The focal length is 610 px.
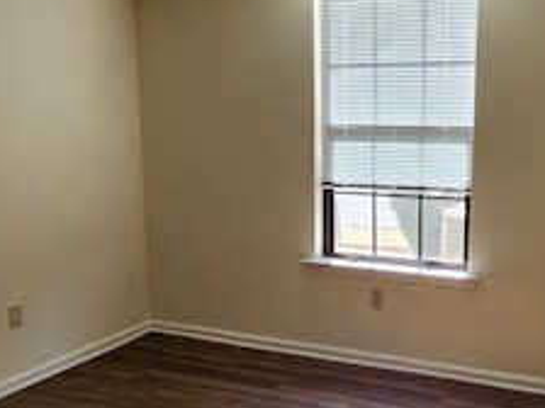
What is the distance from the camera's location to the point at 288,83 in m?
3.52

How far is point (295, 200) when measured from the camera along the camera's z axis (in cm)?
360

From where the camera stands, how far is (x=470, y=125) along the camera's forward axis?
9.95ft

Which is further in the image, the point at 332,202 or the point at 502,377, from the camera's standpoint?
the point at 332,202

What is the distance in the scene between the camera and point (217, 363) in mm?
3637

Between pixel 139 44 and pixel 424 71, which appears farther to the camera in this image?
pixel 139 44

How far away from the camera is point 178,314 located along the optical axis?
4.15 m

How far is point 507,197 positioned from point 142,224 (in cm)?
236

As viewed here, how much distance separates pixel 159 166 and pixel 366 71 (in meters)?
1.51

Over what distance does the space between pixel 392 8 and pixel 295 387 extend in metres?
2.07

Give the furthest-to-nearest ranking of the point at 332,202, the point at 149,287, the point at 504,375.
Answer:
the point at 149,287 > the point at 332,202 > the point at 504,375

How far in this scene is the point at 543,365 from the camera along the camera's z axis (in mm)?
2935

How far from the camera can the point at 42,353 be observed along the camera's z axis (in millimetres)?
3590

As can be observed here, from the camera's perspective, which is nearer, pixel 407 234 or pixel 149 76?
pixel 407 234

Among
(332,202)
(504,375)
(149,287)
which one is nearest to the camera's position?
(504,375)

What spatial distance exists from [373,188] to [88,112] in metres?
1.69

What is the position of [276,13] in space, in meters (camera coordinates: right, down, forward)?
(0.05, -1.06, 3.49)

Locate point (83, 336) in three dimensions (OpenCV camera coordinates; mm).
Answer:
(-1065, 790, 3825)

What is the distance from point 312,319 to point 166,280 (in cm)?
108

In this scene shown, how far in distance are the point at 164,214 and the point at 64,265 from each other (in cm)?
70

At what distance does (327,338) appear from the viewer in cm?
360

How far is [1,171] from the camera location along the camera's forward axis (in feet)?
10.9

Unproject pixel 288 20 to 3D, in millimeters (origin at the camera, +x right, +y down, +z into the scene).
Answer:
(121, -1019, 3459)
